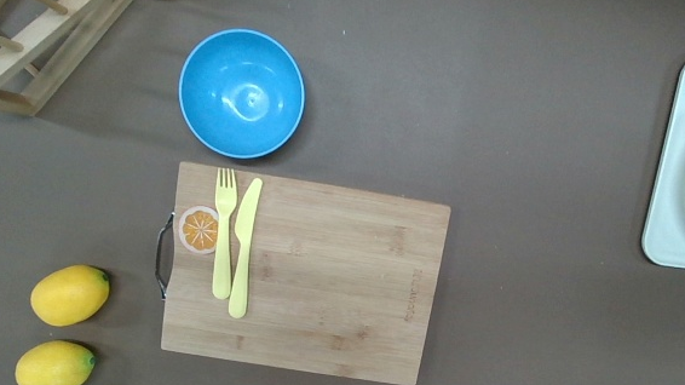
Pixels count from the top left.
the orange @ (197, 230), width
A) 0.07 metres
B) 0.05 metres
B
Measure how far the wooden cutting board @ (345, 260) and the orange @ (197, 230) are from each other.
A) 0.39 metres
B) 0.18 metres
B
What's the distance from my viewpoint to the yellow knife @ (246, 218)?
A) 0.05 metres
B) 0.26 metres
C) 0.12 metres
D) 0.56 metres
D
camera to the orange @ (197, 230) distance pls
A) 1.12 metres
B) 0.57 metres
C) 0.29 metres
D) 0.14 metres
B
